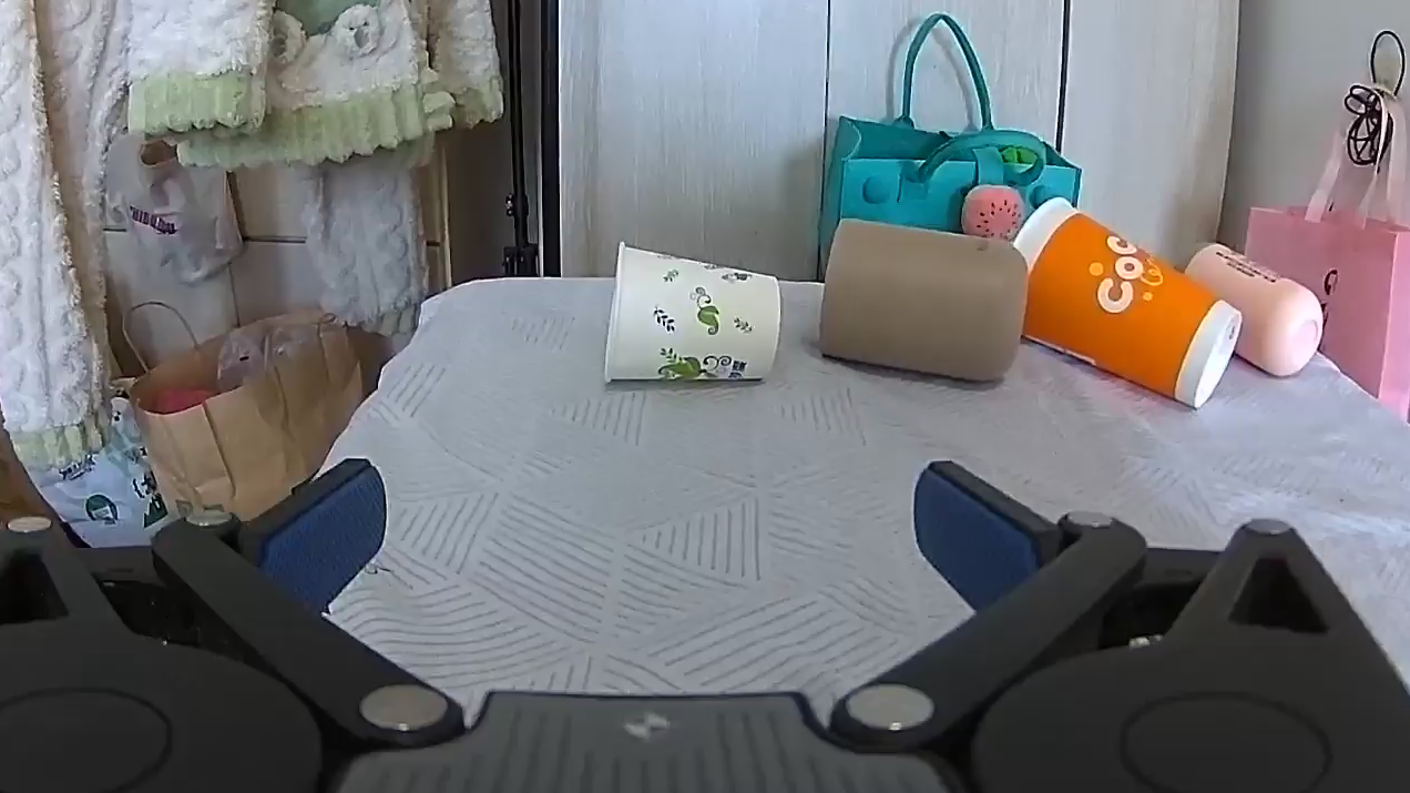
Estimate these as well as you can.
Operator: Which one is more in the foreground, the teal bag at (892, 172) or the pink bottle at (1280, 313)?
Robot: pink bottle
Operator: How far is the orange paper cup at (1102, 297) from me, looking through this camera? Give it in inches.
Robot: 15.4
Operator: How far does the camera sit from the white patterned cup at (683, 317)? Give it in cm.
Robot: 37.5
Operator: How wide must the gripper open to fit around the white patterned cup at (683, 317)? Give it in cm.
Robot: 5.5
